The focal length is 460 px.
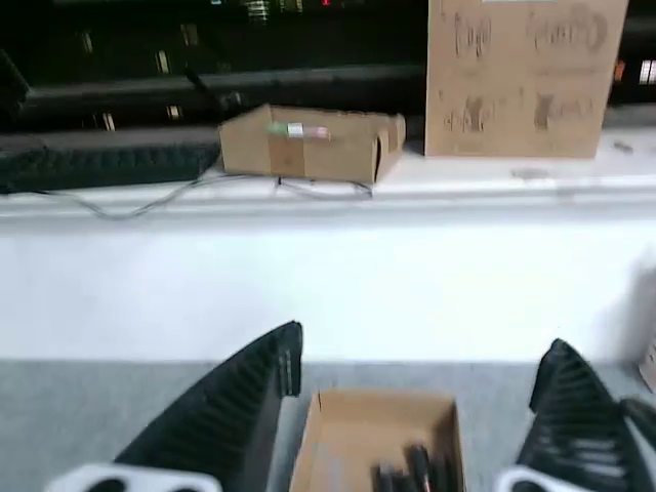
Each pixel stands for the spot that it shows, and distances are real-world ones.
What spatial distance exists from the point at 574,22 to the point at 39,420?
756 millimetres

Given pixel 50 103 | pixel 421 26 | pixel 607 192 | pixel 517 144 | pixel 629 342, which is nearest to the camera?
pixel 607 192

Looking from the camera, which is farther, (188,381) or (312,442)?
(188,381)

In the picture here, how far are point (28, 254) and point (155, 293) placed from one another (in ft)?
0.555

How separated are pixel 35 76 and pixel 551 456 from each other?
2.892 feet

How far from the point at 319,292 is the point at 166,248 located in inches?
7.83

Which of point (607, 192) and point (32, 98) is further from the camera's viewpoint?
point (32, 98)

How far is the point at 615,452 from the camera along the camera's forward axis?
0.081m

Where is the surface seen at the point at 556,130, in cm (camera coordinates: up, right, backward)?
(12.5, 23.3, -49.9)

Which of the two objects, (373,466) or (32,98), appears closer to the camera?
(373,466)

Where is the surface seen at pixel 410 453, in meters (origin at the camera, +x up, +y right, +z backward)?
(-0.216, 0.074, -0.484)

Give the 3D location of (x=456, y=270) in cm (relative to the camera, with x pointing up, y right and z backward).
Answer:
(-2.8, 14.1, -55.8)

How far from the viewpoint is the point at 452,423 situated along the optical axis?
0.508m

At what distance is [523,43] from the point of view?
0.468 metres

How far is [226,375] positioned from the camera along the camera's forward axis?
9.9 cm

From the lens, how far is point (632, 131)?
57.9 centimetres

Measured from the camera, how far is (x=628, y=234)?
0.517 m

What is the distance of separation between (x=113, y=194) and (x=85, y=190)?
3.9 cm

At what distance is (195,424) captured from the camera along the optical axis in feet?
0.283

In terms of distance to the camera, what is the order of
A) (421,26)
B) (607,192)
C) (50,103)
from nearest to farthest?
(607,192) < (421,26) < (50,103)

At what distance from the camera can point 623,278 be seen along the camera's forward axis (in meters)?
0.543

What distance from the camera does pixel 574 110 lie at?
1.596ft

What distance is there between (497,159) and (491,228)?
7.8 cm
